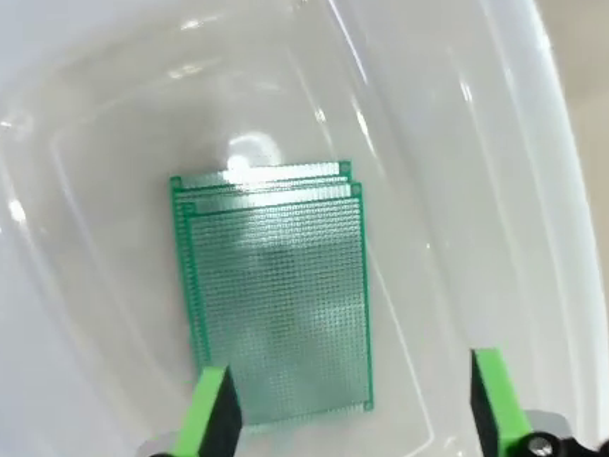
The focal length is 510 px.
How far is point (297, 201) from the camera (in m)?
0.230
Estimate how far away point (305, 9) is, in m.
0.214
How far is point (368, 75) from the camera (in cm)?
23.0
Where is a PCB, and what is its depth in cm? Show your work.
Position in the image: (276, 296)
Endpoints: (185, 303), (368, 285)
Apparent span = sqrt((368 - 185)^2 + (303 - 285)^2) = 184 px
True span: about 8.7 cm
Distance from the camera = focal length * true span / apparent span = 510 * 8.7 / 184 = 24.1 cm
